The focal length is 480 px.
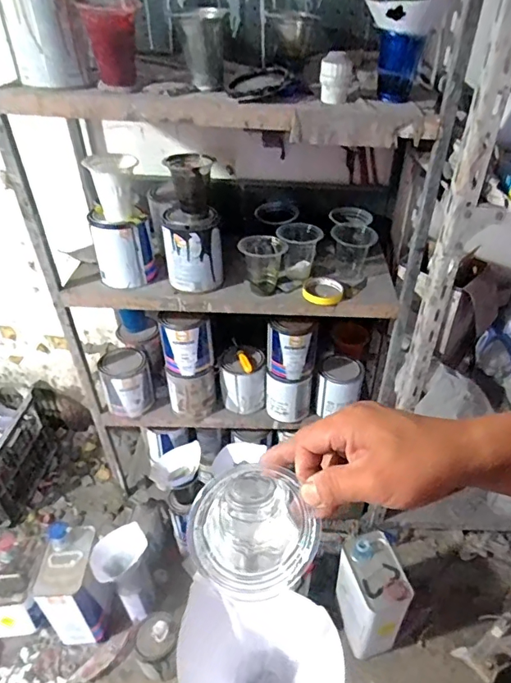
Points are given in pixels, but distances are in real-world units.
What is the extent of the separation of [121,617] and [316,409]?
0.733 meters

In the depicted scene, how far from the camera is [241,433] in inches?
48.50

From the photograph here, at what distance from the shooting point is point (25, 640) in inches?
47.41

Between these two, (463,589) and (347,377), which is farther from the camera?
(463,589)

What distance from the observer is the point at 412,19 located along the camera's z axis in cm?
67.7

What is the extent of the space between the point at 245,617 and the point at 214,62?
75.7cm

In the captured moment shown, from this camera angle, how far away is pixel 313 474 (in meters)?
0.317

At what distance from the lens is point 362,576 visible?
3.273 ft

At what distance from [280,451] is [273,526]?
72 millimetres

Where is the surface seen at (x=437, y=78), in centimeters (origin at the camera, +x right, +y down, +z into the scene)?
(33.7, -47.8, 89.0)

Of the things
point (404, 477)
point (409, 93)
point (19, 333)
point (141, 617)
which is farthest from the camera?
point (19, 333)

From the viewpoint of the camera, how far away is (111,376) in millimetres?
1091

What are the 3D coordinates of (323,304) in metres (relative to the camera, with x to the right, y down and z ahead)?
(0.136, -0.070, 0.940)

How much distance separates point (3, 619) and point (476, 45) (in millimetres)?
1509

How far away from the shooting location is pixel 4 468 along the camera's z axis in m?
1.391

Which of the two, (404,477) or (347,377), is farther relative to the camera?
(347,377)

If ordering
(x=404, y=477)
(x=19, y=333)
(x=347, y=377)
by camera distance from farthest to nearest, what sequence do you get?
(x=19, y=333), (x=347, y=377), (x=404, y=477)

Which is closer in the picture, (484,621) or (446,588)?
(484,621)

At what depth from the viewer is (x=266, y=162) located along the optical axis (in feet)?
3.515

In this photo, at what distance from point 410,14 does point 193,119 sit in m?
0.333

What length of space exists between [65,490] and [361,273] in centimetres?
116.4

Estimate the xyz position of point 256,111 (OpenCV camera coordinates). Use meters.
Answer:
(0.005, -0.333, 0.734)

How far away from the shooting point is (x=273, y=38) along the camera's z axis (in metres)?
0.899
